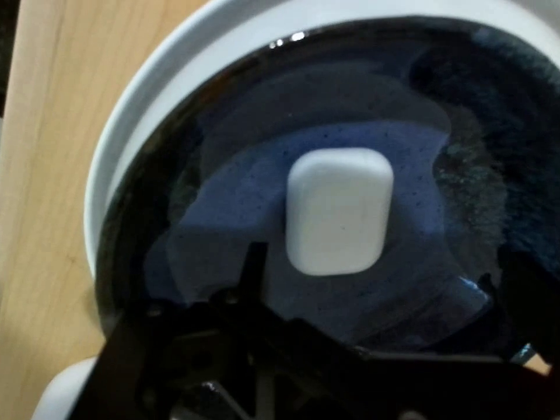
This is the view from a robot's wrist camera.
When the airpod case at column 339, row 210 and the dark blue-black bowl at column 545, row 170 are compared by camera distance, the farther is the airpod case.
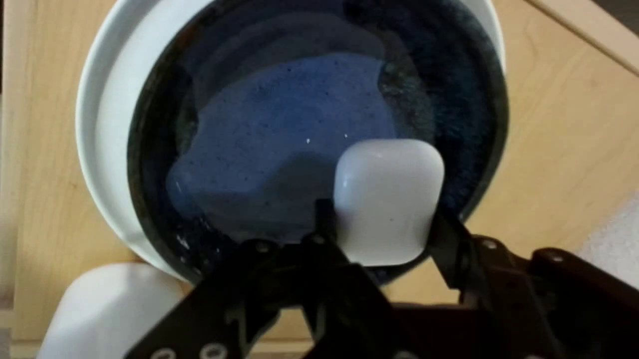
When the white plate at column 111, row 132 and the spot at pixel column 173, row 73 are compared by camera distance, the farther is the white plate at column 111, row 132.
